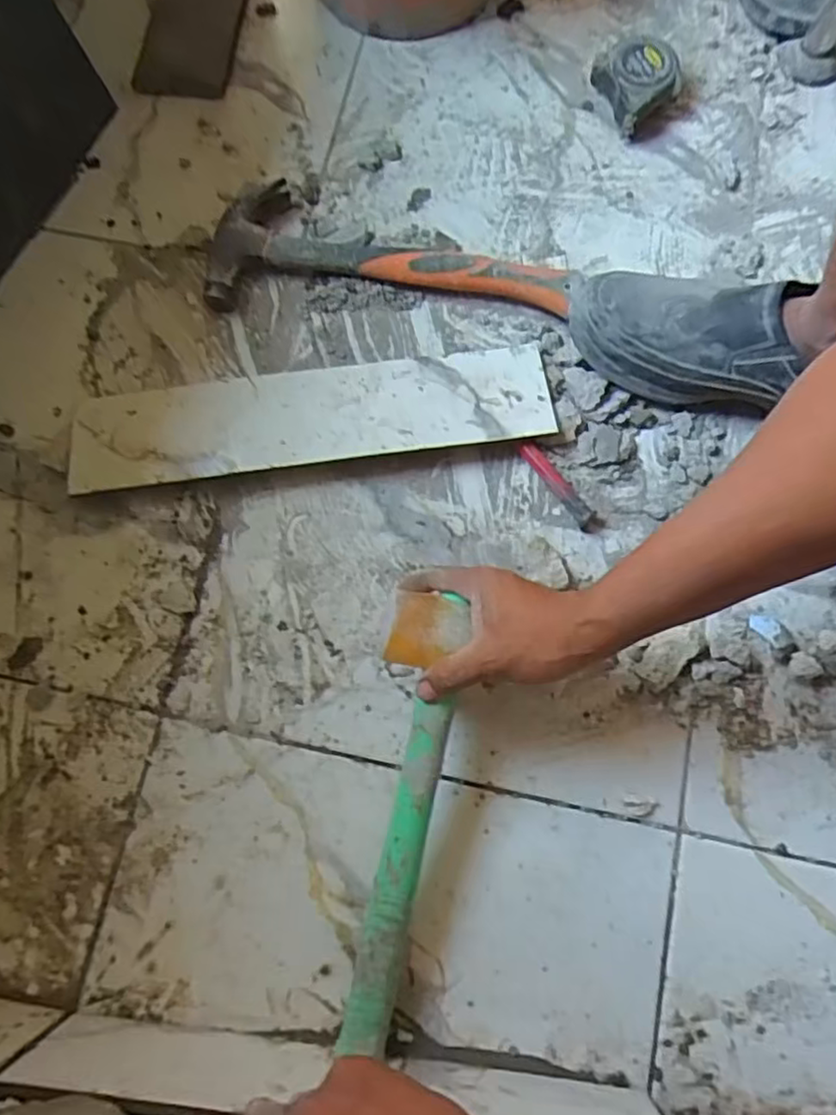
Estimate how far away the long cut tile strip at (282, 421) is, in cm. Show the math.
Opposite edges: (69, 446), (547, 390)
Physical size ~ 39.8 cm
Size in the image = sqrt((547 - 69)**2 + (446 - 390)**2) = 481 px
Focal length ~ 670 px
Distance = focal length * physical size / size in the image = 670 * 39.8 / 481 = 55.4 cm
